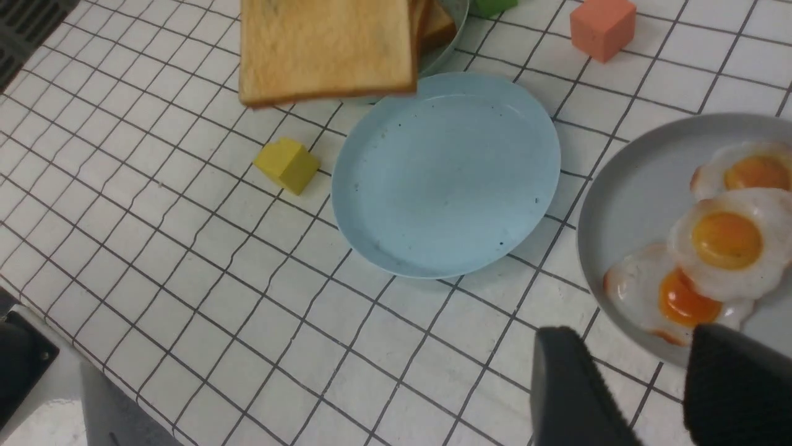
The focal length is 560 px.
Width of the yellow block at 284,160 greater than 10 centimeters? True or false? False.
